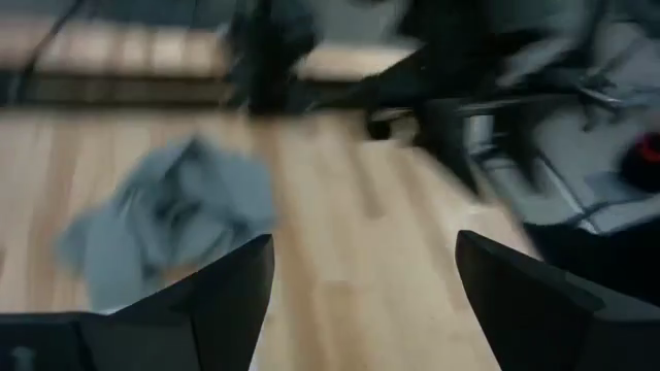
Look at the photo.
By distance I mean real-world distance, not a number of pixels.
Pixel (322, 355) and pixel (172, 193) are 24.4 cm apart.
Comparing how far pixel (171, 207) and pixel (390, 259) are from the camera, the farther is pixel (390, 259).
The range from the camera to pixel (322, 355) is 36.0 cm.
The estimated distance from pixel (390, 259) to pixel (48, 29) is 61.8 cm.
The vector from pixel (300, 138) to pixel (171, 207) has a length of 22.5 cm.
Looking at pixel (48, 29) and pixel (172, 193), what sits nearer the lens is pixel (172, 193).
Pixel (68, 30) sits 51.9 cm from the camera.
